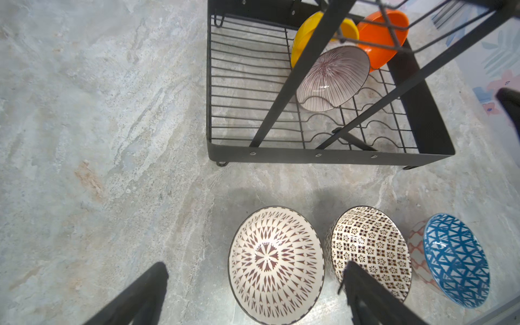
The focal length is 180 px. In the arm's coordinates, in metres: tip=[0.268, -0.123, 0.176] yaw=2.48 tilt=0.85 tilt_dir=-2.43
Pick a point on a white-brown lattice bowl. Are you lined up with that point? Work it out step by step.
White-brown lattice bowl: at (365, 238)
Spot straight below the gripper: (231, 255)
Error right in the image ~ 0.211 m
Error up in the image ~ 0.014 m
Image right, in the arm's axes = (cos(yaw), sin(yaw)) = (cos(2.48), sin(2.48)) = (-0.789, 0.614)
Image up, in the arm's axes = (-sin(yaw), cos(yaw)) = (-0.614, -0.789)
Move = error right * image right + error up * image up = 0.211 * (-0.789, 0.614) + 0.014 * (-0.614, -0.789) = (-0.175, 0.119) m
Target = tip + move = (0.268, -0.123) + (-0.175, 0.119) = (0.093, -0.004) m
Length of the move = sqrt((-0.175)**2 + 0.119**2) = 0.212 m
Lined up (within 0.02 m)? 0.212 >= 0.02, so no
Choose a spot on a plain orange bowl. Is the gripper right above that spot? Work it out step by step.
Plain orange bowl: at (372, 33)
Spot straight below the gripper: (231, 255)
Error right in the image ~ 0.254 m
Error up in the image ~ 0.361 m
Image right, in the arm's axes = (cos(yaw), sin(yaw)) = (cos(2.48), sin(2.48)) = (-0.789, 0.614)
Image up, in the arm's axes = (-sin(yaw), cos(yaw)) = (-0.614, -0.789)
Move = error right * image right + error up * image up = 0.254 * (-0.789, 0.614) + 0.361 * (-0.614, -0.789) = (-0.422, -0.129) m
Target = tip + move = (0.268, -0.123) + (-0.422, -0.129) = (-0.154, -0.252) m
Length of the move = sqrt((-0.422)**2 + (-0.129)**2) = 0.441 m
Lined up (within 0.02 m)? 0.441 >= 0.02, so no
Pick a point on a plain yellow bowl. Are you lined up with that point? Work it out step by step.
Plain yellow bowl: at (349, 28)
Spot straight below the gripper: (231, 255)
Error right in the image ~ 0.162 m
Error up in the image ~ 0.298 m
Image right, in the arm's axes = (cos(yaw), sin(yaw)) = (cos(2.48), sin(2.48)) = (-0.789, 0.614)
Image up, in the arm's axes = (-sin(yaw), cos(yaw)) = (-0.614, -0.789)
Move = error right * image right + error up * image up = 0.162 * (-0.789, 0.614) + 0.298 * (-0.614, -0.789) = (-0.311, -0.136) m
Target = tip + move = (0.268, -0.123) + (-0.311, -0.136) = (-0.043, -0.259) m
Length of the move = sqrt((-0.311)**2 + (-0.136)**2) = 0.339 m
Lined up (within 0.02 m)? 0.339 >= 0.02, so no
